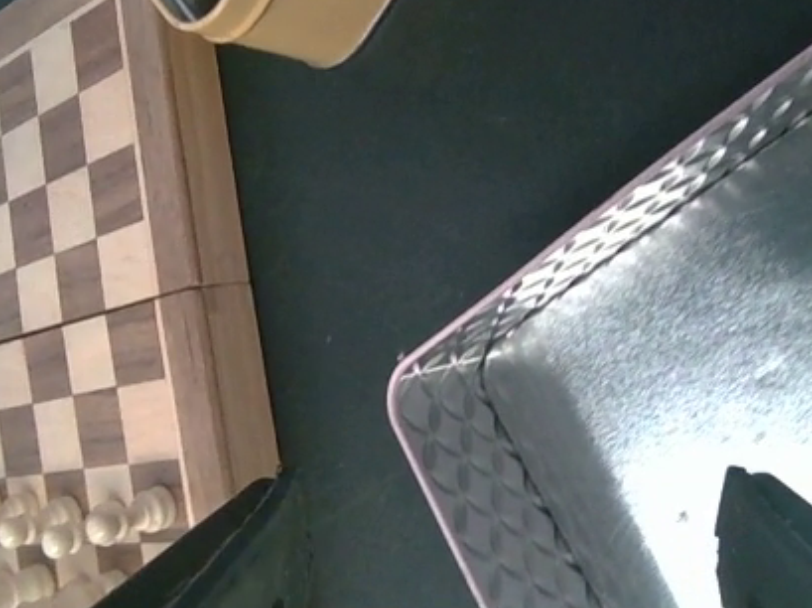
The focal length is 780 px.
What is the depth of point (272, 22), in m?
0.232
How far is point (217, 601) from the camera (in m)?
0.067
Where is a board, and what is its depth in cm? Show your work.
Location: (64, 338)
Opposite edges: (0, 14), (88, 574)
Size in pixels = √((88 - 0)² + (574 - 14)²) = 567 px
True size ≈ 24.1 cm
Depth = focal length · true size / size in pixels = 780 · 24.1 / 567 = 33.2 cm
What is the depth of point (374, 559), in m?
0.263
